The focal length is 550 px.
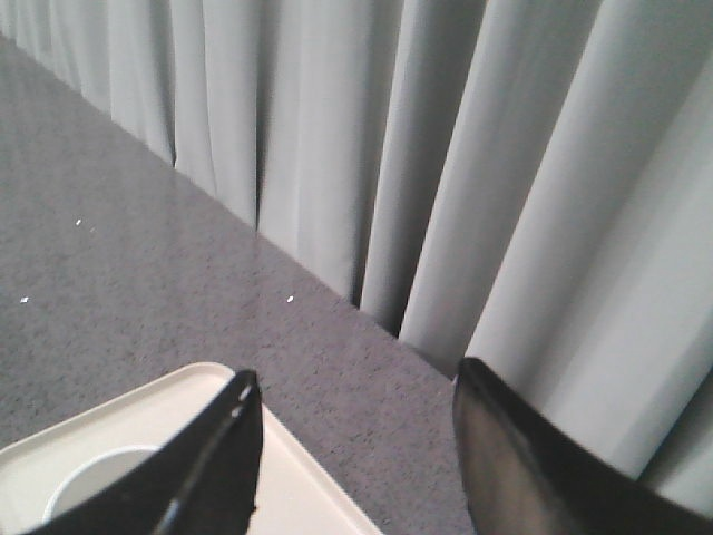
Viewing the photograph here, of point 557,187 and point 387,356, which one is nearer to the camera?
point 557,187

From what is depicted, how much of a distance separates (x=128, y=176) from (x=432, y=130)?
519 mm

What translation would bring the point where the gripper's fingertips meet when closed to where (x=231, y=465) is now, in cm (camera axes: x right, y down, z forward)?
(-2.2, 0.0, -3.2)

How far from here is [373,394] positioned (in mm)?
561

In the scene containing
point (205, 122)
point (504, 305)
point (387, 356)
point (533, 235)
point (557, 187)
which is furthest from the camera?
point (205, 122)

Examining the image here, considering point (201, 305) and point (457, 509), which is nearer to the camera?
point (457, 509)

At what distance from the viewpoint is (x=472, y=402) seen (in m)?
0.10

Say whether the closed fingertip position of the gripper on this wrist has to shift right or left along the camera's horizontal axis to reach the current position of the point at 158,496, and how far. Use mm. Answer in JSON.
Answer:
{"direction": "left", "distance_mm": 27}

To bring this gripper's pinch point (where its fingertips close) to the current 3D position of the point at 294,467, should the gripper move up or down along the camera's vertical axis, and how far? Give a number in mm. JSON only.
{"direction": "down", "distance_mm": 150}

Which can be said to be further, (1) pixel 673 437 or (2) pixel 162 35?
(2) pixel 162 35

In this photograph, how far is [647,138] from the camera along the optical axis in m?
0.41

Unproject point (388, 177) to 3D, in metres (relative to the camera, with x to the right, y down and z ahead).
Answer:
(0.036, -0.080, 0.568)

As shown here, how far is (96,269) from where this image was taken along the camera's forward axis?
0.66m

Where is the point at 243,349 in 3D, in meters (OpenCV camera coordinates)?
(-0.117, 0.101, 0.584)

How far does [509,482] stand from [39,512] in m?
0.45

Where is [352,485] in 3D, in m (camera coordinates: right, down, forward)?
(0.000, 0.197, 0.470)

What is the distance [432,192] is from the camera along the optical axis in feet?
1.93

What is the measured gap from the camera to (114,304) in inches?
24.00

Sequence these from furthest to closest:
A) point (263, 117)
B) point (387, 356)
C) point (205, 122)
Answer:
point (205, 122), point (263, 117), point (387, 356)

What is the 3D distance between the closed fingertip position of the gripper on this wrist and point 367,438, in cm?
42.1

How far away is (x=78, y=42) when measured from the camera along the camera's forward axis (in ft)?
3.33

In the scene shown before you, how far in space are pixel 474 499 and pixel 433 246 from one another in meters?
0.47

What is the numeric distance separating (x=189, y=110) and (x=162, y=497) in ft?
2.59

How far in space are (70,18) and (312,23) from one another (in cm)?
67.4

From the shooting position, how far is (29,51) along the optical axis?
1211 mm

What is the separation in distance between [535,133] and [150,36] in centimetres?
60.3

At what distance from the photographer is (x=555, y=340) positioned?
1.723 feet
